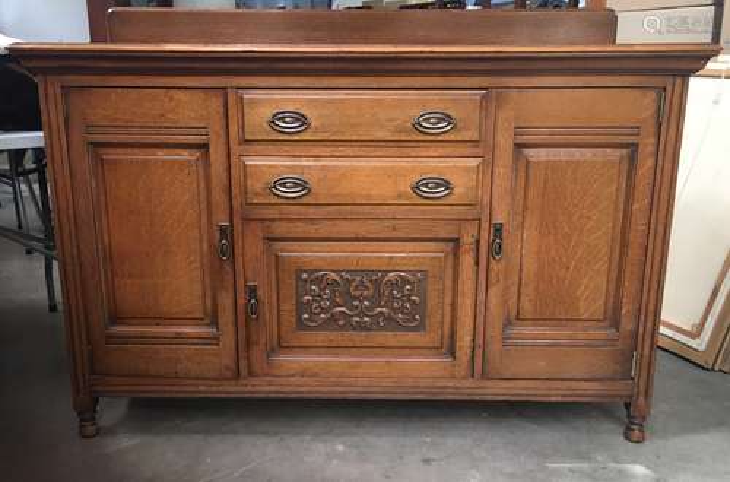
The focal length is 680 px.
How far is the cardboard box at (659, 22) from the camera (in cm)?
214.1
